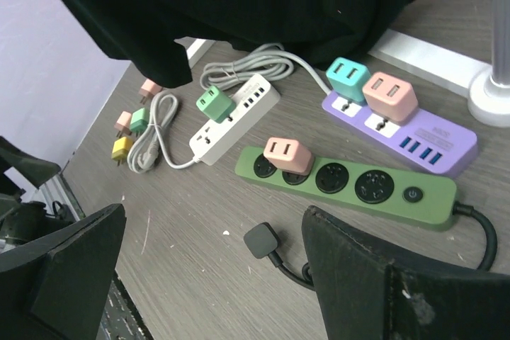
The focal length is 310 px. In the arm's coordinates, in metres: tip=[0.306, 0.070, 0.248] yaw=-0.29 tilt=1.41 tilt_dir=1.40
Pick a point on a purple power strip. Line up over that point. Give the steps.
Purple power strip: pixel (402, 127)
Spot straight below the gripper: (343, 278)
Error right in the picture ~ 0.095 m
Error up in the picture ~ 0.134 m
Picture right, in the arm's axes = (cos(yaw), sin(yaw)) = (cos(-0.29), sin(-0.29)) = (0.958, -0.286)
Picture up, in the arm's axes = (-sin(yaw), cos(yaw)) = (0.286, 0.958)
Move = error right * picture right + error up * picture up = 0.095 * (0.958, -0.286) + 0.134 * (0.286, 0.958) = (0.129, 0.101) m
Goal = tip + move = (0.306, 0.070) + (0.129, 0.101) = (0.435, 0.171) m
Distance to move = sqrt(0.129**2 + 0.101**2) = 0.164 m
Lined up before the move (within 0.02 m)? 0.164 >= 0.02, so no
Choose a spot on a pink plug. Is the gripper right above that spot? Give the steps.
Pink plug: pixel (287, 154)
Spot straight below the gripper: (343, 278)
Error right in the picture ~ -0.015 m
Error up in the picture ~ 0.119 m
Picture right, in the arm's axes = (cos(yaw), sin(yaw)) = (cos(-0.29), sin(-0.29)) = (0.958, -0.286)
Picture up, in the arm's axes = (-sin(yaw), cos(yaw)) = (0.286, 0.958)
Move = error right * picture right + error up * picture up = -0.015 * (0.958, -0.286) + 0.119 * (0.286, 0.958) = (0.020, 0.118) m
Goal = tip + move = (0.306, 0.070) + (0.020, 0.118) = (0.326, 0.188) m
Distance to move = sqrt(0.020**2 + 0.118**2) = 0.120 m
Lined up (within 0.02 m)? 0.120 >= 0.02, so no
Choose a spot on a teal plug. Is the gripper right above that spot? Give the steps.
Teal plug: pixel (348, 76)
Spot straight below the gripper: (343, 278)
Error right in the picture ~ 0.062 m
Error up in the picture ~ 0.187 m
Picture right, in the arm's axes = (cos(yaw), sin(yaw)) = (cos(-0.29), sin(-0.29)) = (0.958, -0.286)
Picture up, in the arm's axes = (-sin(yaw), cos(yaw)) = (0.286, 0.958)
Move = error right * picture right + error up * picture up = 0.062 * (0.958, -0.286) + 0.187 * (0.286, 0.958) = (0.113, 0.161) m
Goal = tip + move = (0.306, 0.070) + (0.113, 0.161) = (0.419, 0.231) m
Distance to move = sqrt(0.113**2 + 0.161**2) = 0.197 m
Lined up (within 0.02 m)? 0.197 >= 0.02, so no
